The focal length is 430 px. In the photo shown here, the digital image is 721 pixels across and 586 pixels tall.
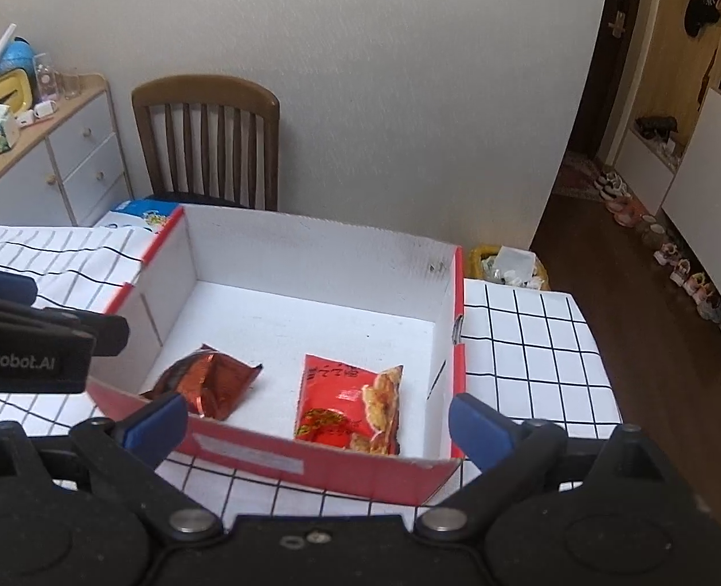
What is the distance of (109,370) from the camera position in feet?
0.989

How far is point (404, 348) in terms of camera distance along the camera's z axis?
432 millimetres

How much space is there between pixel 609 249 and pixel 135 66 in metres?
2.187

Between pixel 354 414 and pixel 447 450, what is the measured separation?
0.081 metres

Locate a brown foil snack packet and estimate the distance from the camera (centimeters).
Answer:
(209, 376), 33.1 centimeters

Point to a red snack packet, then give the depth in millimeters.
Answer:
[349,399], 317 millimeters

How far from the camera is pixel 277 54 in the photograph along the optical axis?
0.919 meters

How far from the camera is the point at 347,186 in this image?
1.191 metres

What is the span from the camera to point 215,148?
107.1 centimetres

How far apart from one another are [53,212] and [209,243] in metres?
0.682

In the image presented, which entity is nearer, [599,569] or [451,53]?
[599,569]

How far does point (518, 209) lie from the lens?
121.9 cm

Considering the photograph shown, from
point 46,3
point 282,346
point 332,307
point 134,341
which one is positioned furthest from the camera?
point 46,3

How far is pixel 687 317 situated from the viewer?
1.657m

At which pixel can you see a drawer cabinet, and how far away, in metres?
[60,159], 0.793 metres

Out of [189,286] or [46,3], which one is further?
[46,3]

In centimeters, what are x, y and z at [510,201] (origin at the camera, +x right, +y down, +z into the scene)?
(45.0, -27.1, 119.9)

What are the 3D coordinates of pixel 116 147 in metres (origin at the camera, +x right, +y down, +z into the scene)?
(-0.699, -0.429, 1.046)

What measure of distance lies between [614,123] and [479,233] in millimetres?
1999

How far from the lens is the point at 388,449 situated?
0.314 m
